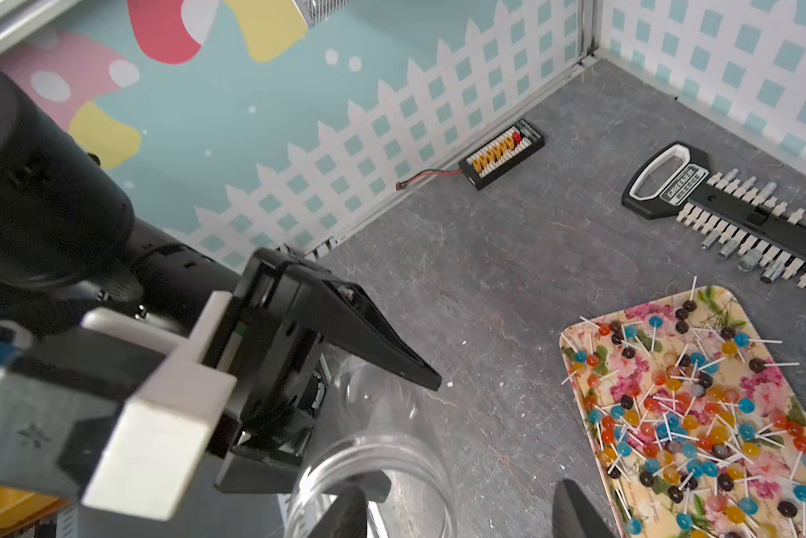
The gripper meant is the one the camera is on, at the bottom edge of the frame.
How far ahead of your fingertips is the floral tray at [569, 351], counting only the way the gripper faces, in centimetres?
Approx. 34.7 centimetres.

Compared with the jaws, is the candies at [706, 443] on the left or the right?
Confirmed: right.

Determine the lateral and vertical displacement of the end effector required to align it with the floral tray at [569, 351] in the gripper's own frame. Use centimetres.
The gripper should go 14.8 centimetres to the right and 17.9 centimetres down.

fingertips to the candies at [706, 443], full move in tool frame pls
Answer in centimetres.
Using the gripper's own axes, the move from the fingertips to the candies at [706, 443] is 26.7 centimetres to the right, 21.1 centimetres down and 23.0 centimetres forward.

